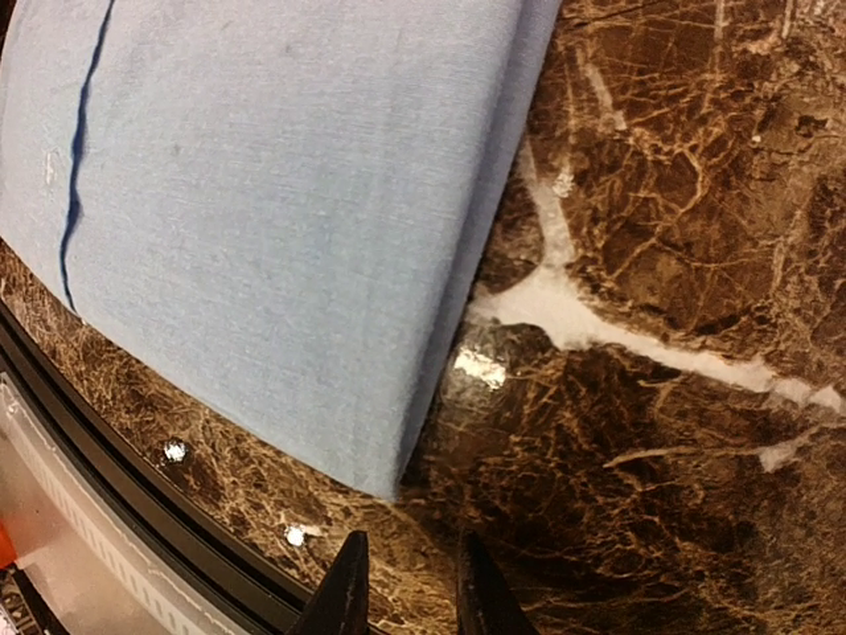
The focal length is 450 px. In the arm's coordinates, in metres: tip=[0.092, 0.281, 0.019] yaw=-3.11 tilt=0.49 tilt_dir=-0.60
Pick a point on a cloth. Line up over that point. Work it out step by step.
Cloth: pixel (295, 164)
Where the gripper would land: (430, 523)
Error right in the picture ≈ -0.028 m
Error up in the picture ≈ 0.085 m
Picture right, in the arm's axes = (cos(yaw), sin(yaw)) = (cos(-3.11), sin(-3.11)) = (-1.000, -0.032)
Picture up, in the arm's axes = (-sin(yaw), cos(yaw)) = (0.032, -1.000)
Move = error right · picture right + error up · picture up = -0.028 · (-1.000, -0.032) + 0.085 · (0.032, -1.000) = (0.031, -0.084) m
Target = tip + move = (0.092, 0.281) + (0.031, -0.084) = (0.123, 0.197) m
Distance to move = √(0.031² + (-0.084)²) = 0.090 m
Lined up before moving (within 0.02 m)? 0.090 ≥ 0.02, so no
